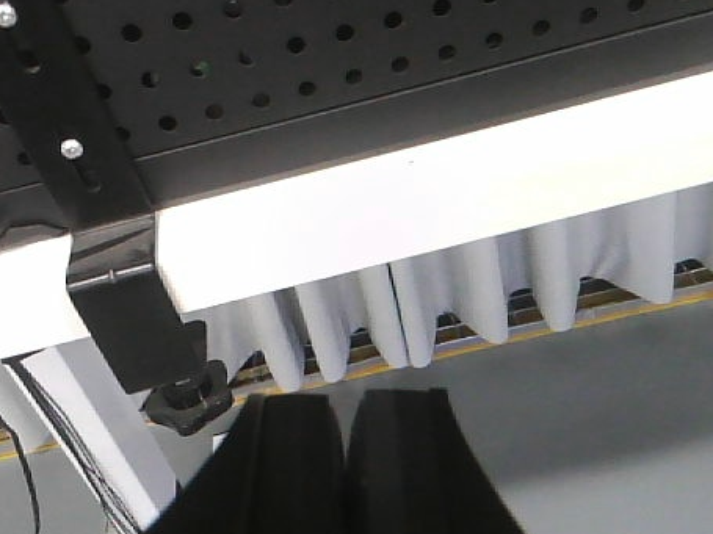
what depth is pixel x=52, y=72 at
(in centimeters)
24.4cm

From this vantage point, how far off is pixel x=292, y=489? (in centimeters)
8.7cm

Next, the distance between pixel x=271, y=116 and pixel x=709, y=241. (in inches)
48.0in

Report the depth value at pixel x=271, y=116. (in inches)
10.7in

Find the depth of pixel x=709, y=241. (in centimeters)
131.8cm

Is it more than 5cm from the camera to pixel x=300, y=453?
yes

